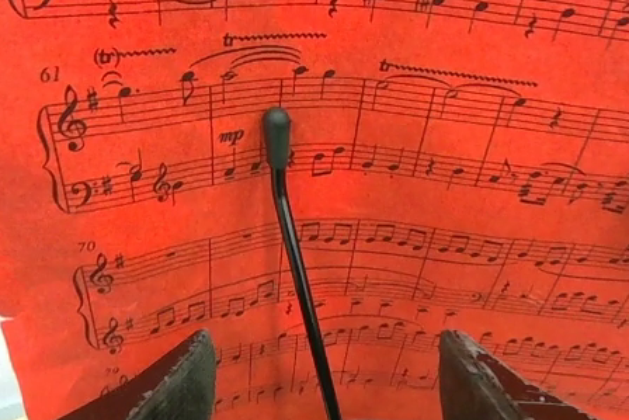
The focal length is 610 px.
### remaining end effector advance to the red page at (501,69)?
Roughly 28 millimeters.

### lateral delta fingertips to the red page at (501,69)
About 35 millimeters to the right, I think.

